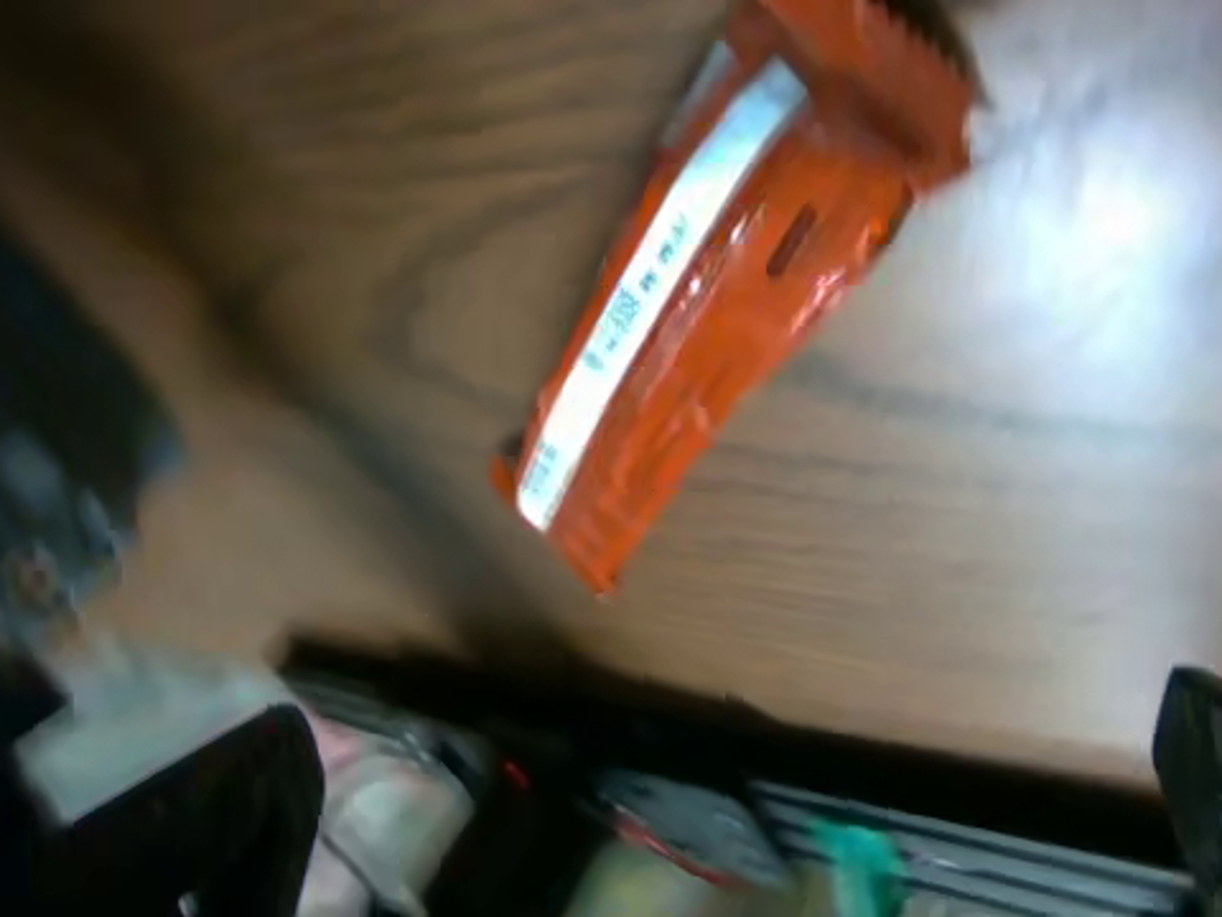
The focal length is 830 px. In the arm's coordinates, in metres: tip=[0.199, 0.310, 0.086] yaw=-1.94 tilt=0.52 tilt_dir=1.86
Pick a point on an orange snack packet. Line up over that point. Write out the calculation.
Orange snack packet: pixel (813, 138)
Where the gripper would land: (930, 325)
Gap right in the image ~ -0.019 m
Gap up in the image ~ 0.041 m
Image right, in the arm's axes = (cos(yaw), sin(yaw)) = (cos(-1.94), sin(-1.94)) = (-0.361, -0.933)
Image up, in the arm's axes = (-sin(yaw), cos(yaw)) = (0.933, -0.361)
Move = gap right * image right + gap up * image up = -0.019 * (-0.361, -0.933) + 0.041 * (0.933, -0.361) = (0.045, 0.003) m
Goal = tip + move = (0.199, 0.310) + (0.045, 0.003) = (0.244, 0.313) m
Distance to move = sqrt(0.045**2 + 0.003**2) = 0.045 m
Lined up before moving (within 0.02 m)? 0.045 >= 0.02, so no
